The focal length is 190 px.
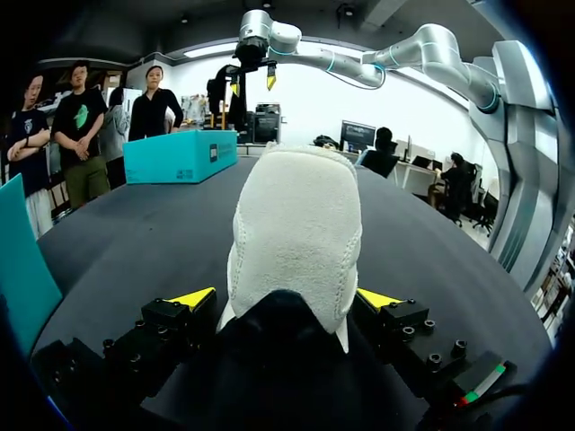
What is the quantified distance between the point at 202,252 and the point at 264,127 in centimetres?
271.2

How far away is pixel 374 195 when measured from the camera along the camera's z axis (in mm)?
468

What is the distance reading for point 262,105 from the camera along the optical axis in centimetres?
243.5

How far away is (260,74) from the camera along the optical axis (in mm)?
2434

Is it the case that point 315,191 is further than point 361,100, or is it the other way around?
point 361,100

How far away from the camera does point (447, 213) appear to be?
238.5 centimetres

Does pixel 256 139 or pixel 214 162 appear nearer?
pixel 214 162

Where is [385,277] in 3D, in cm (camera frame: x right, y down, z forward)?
(10.8, 6.2, 17.8)

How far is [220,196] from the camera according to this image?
0.372 meters

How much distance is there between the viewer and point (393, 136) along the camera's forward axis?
2767mm

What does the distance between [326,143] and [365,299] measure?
295.4 centimetres

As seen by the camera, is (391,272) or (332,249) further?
(391,272)

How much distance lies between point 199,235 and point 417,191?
395.7 centimetres

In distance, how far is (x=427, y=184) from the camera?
2966 millimetres

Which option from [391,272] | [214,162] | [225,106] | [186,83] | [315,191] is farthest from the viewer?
[186,83]

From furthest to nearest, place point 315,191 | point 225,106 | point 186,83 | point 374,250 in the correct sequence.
point 186,83 > point 225,106 > point 374,250 > point 315,191

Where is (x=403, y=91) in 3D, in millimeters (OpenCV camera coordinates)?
(2167, -2373, 2381)

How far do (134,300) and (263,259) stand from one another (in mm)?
153

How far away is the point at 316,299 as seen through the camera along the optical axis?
0.064 m

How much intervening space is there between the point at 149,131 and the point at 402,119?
373.5 centimetres

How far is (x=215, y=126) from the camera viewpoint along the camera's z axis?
2.404 metres

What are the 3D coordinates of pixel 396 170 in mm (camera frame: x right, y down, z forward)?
(1886, -849, 2770)

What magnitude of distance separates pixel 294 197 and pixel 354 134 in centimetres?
328.1
